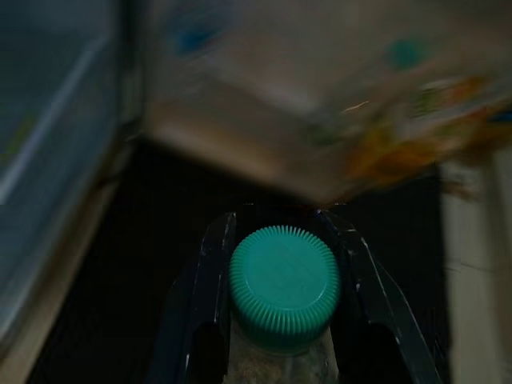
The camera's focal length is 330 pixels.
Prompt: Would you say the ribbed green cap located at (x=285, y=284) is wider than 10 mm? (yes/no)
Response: Yes

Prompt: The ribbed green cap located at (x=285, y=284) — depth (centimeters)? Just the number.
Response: 7.6

